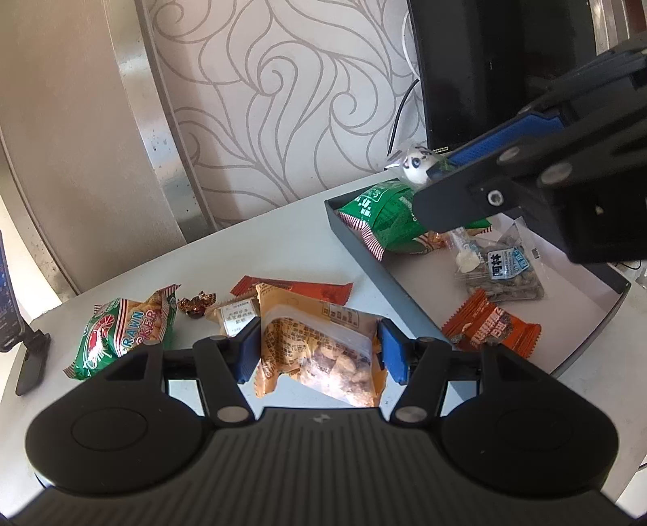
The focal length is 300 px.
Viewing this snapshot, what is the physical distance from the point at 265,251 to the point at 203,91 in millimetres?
317

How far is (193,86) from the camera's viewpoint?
0.430m

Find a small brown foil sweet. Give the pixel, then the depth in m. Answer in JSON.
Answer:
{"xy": [196, 306], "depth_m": 0.290}

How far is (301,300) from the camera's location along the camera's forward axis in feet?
0.438

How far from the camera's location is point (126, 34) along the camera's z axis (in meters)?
0.292

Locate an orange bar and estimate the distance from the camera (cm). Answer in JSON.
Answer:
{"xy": [493, 328], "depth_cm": 18.4}

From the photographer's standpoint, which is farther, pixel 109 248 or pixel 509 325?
pixel 109 248

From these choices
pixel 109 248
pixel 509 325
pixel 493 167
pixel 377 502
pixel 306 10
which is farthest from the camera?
pixel 109 248

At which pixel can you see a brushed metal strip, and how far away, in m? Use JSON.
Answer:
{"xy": [138, 101], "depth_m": 0.358}

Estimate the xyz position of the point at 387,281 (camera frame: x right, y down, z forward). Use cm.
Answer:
(5.2, 2.2, 24.2)

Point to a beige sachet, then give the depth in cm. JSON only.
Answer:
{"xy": [237, 316], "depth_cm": 24.4}

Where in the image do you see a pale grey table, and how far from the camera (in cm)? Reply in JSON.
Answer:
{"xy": [283, 227], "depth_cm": 41.8}

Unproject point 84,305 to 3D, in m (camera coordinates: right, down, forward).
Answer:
(-0.378, 0.081, 0.364)

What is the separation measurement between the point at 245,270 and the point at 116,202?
0.987ft

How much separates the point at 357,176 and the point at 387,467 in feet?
2.024

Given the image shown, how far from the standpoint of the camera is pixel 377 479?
0.040m

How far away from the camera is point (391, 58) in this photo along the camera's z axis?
1.676ft

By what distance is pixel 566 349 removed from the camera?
0.552 feet

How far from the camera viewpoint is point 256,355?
0.120m

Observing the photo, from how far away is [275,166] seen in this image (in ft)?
1.822

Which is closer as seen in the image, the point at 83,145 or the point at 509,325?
the point at 509,325

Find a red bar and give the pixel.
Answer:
(299,287)

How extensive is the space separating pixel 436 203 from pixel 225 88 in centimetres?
49.5
